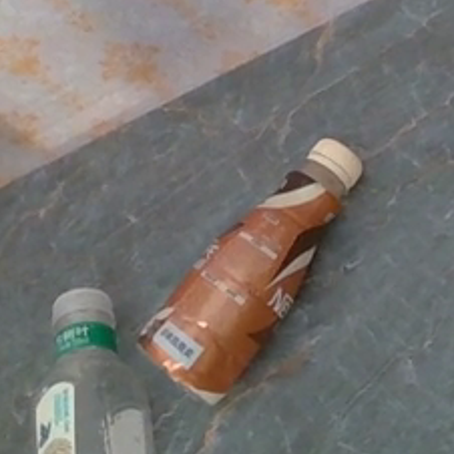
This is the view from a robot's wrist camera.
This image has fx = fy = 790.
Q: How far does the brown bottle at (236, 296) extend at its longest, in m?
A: 0.162m
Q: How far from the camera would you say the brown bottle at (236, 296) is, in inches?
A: 16.7in
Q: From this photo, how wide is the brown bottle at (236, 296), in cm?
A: 5.0cm
